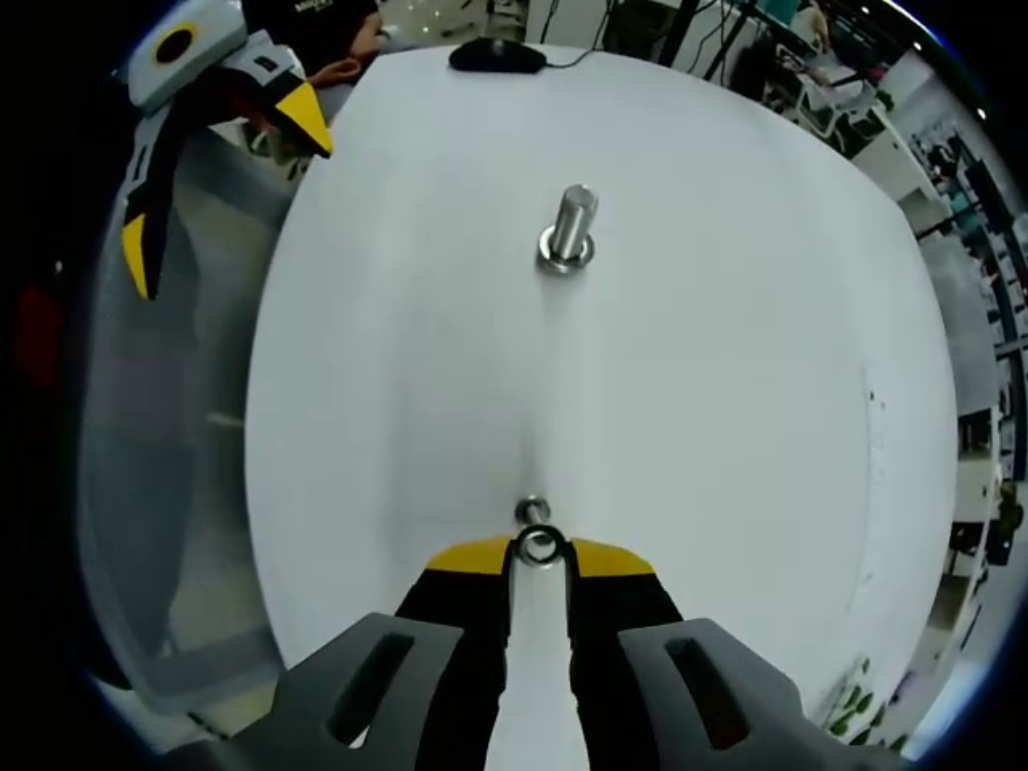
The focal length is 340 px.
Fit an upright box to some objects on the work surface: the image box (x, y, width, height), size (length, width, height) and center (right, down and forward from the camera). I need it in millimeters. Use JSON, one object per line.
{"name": "silver metal bolt", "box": [538, 185, 60, 88], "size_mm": [34, 25, 67], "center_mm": [32, -86, 184]}

